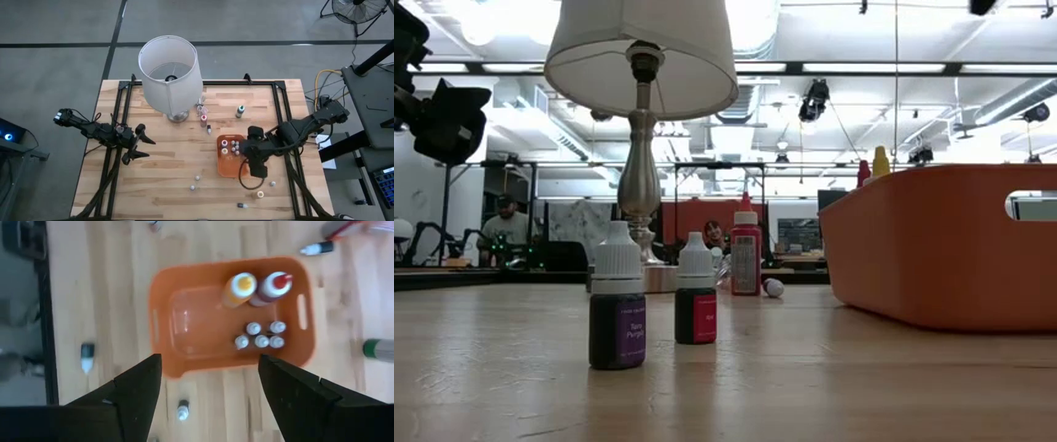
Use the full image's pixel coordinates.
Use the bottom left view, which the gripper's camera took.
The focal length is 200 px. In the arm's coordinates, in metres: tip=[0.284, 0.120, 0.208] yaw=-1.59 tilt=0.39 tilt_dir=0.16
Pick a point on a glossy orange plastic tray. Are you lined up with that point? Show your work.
Glossy orange plastic tray: at (184, 326)
Spot straight below the gripper: (212, 344)
Offset right in the picture ~ -0.046 m
Offset up in the picture ~ 0.030 m
Picture right, in the arm's axes = (cos(yaw), sin(yaw)) = (cos(-1.59), sin(-1.59)) = (-0.019, -1.000)
Picture up, in the arm's axes = (-sin(yaw), cos(yaw)) = (1.000, -0.019)
Move = offset right * picture right + offset up * picture up = -0.046 * (-0.019, -1.000) + 0.030 * (1.000, -0.019) = (0.031, 0.045) m
Target = tip + move = (0.284, 0.120) + (0.031, 0.045) = (0.315, 0.165) m
Distance to move = sqrt(0.031**2 + 0.045**2) = 0.055 m
Lined up (within 0.02 m)? 0.055 >= 0.02, so no
